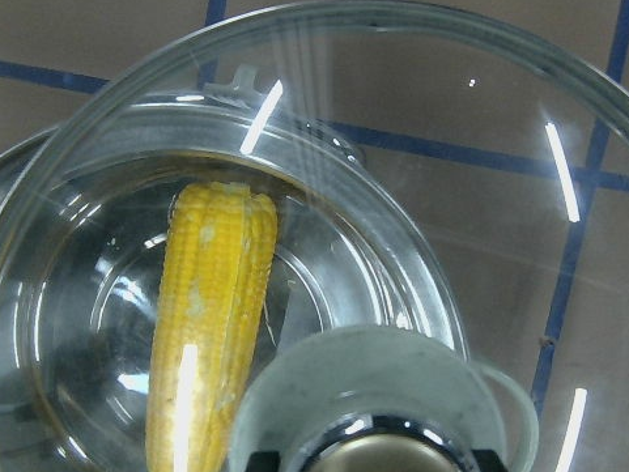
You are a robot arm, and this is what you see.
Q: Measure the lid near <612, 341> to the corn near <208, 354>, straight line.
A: 0.261 meters.
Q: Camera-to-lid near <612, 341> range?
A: 0.383 meters.
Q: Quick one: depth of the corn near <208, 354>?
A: 0.284 meters.
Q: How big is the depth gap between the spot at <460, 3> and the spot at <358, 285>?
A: 0.066 meters.
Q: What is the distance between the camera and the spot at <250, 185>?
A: 0.272 meters.
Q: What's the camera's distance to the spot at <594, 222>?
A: 0.376 meters.
